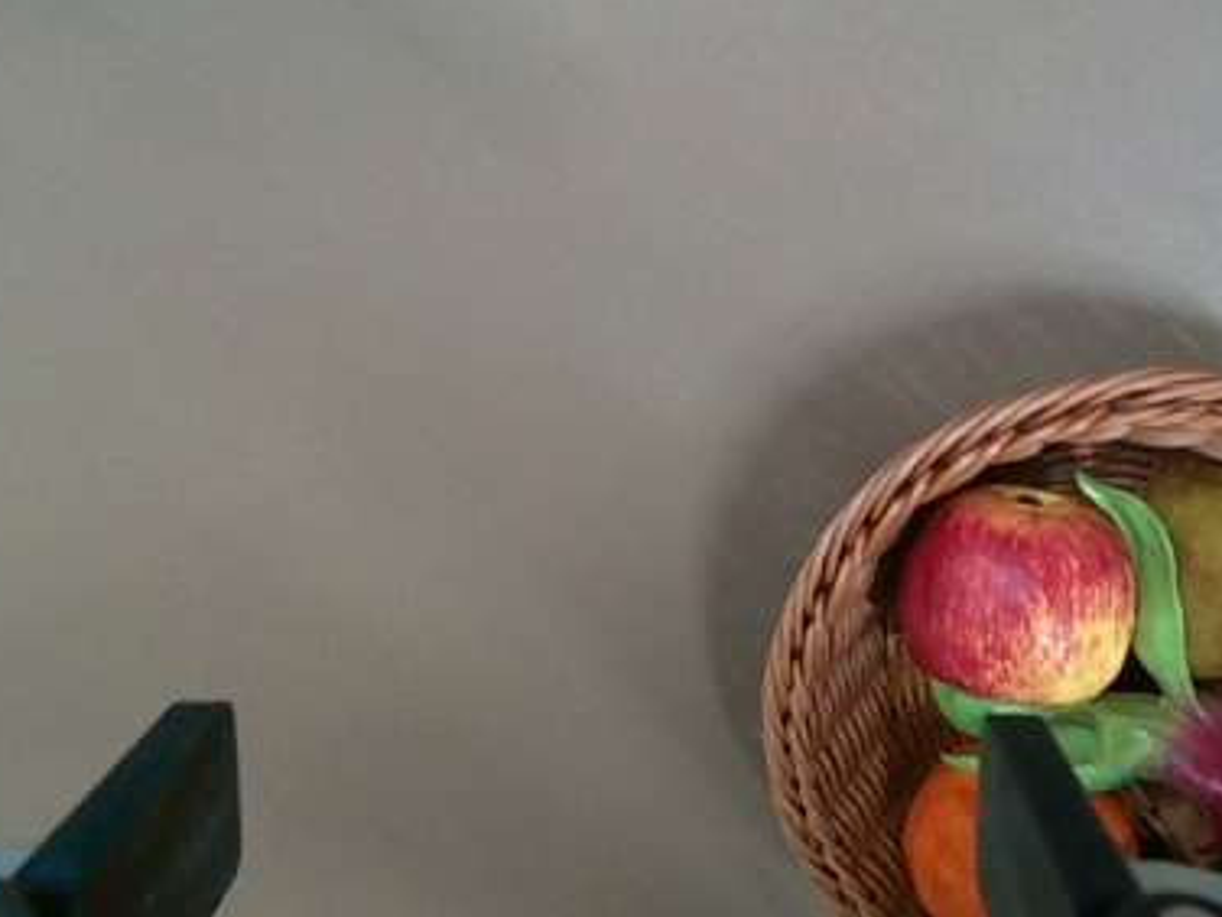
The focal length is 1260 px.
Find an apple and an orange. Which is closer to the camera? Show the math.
Apple: at (1015, 603), depth ~ 37.9 cm
Orange: at (944, 808), depth ~ 42.5 cm
Compare the depths: 37.9 < 42.5
Closer: apple
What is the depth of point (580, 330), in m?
0.467
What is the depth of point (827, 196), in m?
0.446
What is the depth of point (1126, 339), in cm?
44.4
